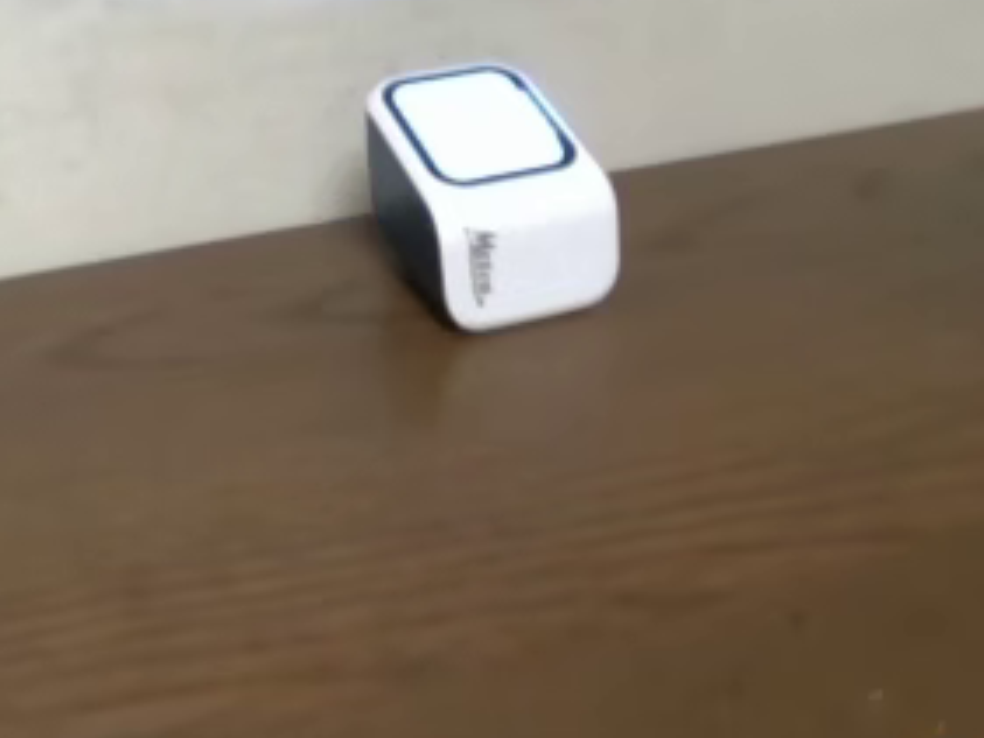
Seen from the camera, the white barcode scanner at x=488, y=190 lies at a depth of 49.7 cm.
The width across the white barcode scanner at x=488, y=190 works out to 10.5 cm.
